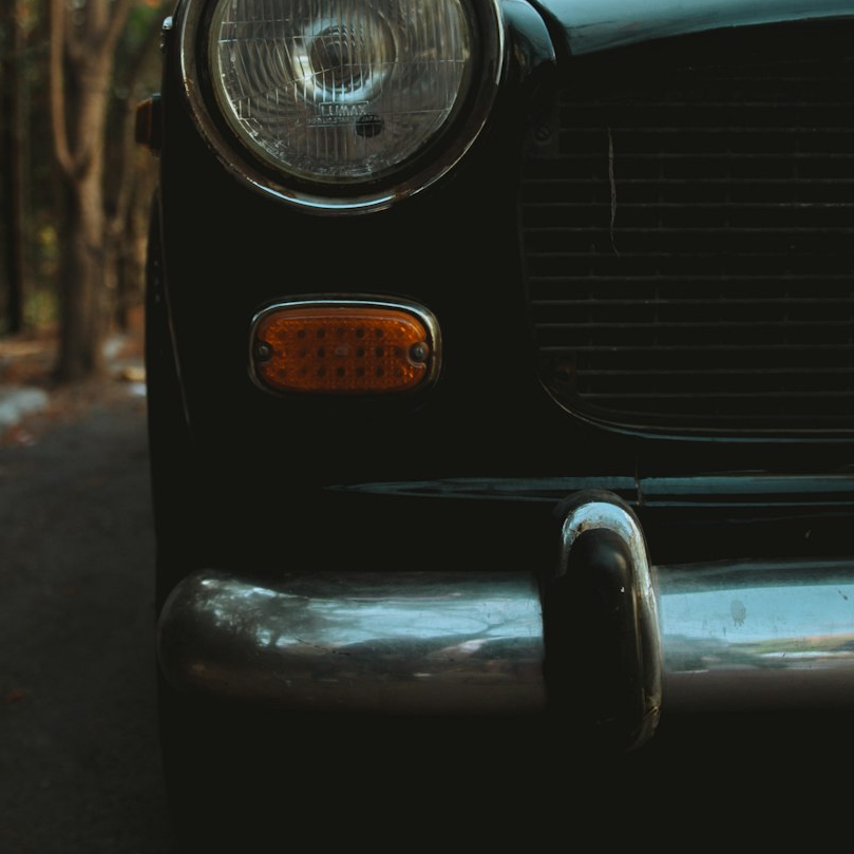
The distance between the lens and the amber turn signal light is 1.082m.
From the look of it, the spot at pixel (586, 152) is 1.101m from the camera.
The camera sees the spot at pixel (344, 143) at a depth of 1.077m.
The straight-line distance between the amber turn signal light near (343, 348) and the spot at pixel (344, 143) is 0.130m.
The camera is separated from the spot at pixel (387, 299) by 1.085m.
